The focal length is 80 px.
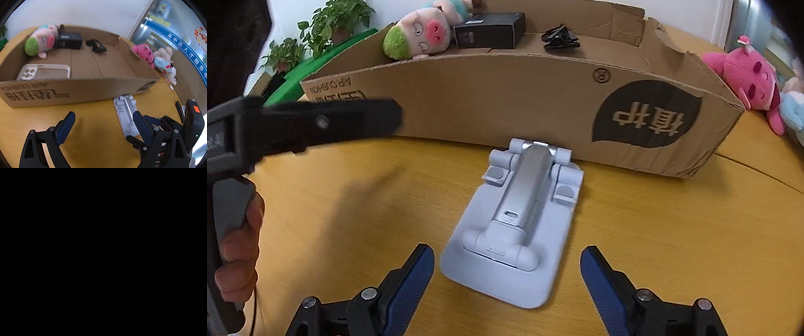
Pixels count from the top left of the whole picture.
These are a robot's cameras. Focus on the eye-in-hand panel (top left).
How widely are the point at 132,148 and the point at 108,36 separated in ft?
1.643

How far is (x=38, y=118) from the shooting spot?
0.111m

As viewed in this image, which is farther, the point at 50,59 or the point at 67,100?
the point at 50,59

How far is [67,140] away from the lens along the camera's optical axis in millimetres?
113

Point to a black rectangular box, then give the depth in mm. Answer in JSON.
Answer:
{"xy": [70, 40], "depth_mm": 232}

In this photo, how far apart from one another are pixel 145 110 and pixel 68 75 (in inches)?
9.87

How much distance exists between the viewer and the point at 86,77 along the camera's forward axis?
0.101 metres

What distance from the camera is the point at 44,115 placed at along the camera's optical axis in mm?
120

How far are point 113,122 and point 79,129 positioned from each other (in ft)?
0.256

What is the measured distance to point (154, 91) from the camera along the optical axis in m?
0.328

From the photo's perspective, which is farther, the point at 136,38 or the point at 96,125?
the point at 136,38

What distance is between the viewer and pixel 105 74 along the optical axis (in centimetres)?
24.6

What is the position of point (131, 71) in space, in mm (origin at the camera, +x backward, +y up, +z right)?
(-327, 80, 121)

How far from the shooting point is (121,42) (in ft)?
1.267

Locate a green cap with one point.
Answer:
(31, 47)

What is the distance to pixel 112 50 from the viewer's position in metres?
0.389

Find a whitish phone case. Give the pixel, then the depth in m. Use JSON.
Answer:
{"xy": [43, 71], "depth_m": 0.165}

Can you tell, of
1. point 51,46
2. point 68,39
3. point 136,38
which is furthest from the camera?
point 136,38

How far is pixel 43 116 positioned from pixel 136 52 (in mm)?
634

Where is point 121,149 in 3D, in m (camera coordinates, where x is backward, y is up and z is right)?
(-0.136, -0.130, 0.039)
